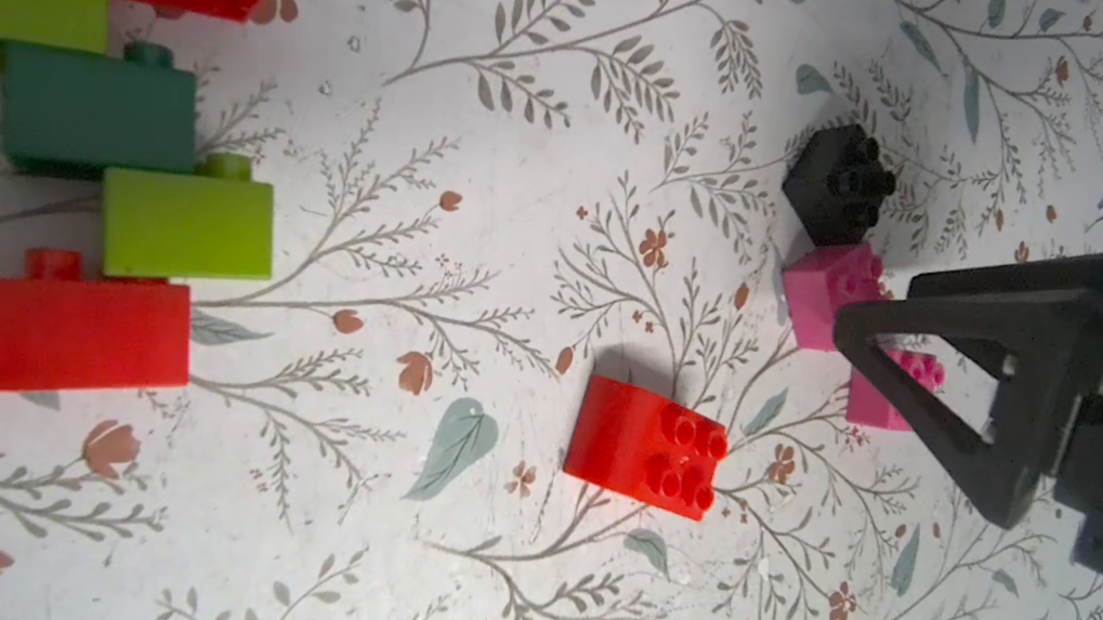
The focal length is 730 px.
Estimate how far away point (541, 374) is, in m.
0.230
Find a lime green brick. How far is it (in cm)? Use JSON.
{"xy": [187, 224], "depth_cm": 14.5}
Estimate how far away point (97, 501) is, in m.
0.167
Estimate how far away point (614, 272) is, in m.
0.243
